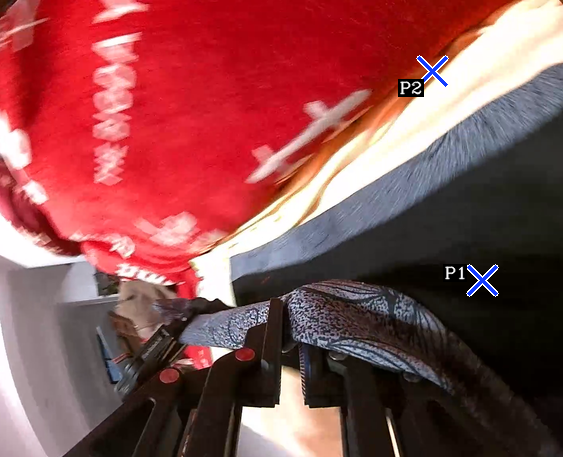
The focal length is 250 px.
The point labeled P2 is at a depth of one hundred eighteen millimetres.
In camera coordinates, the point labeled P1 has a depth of one hundred eight millimetres.
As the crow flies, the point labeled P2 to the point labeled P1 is one hundred forty millimetres.
